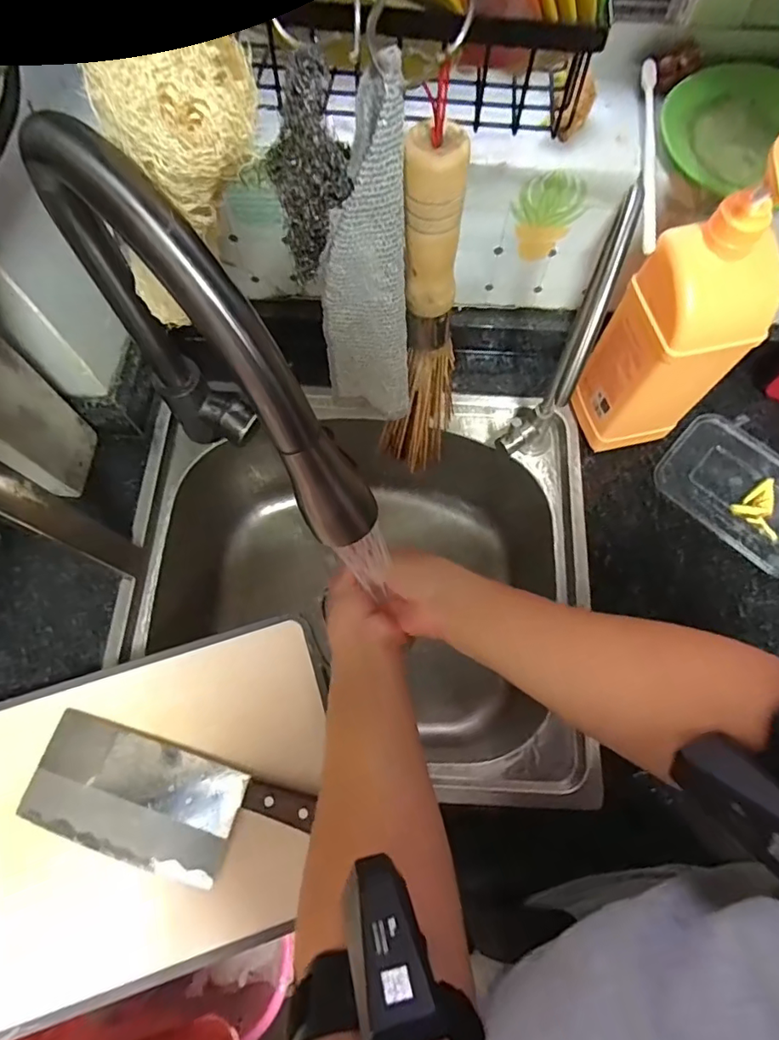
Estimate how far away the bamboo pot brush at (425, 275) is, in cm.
33.2
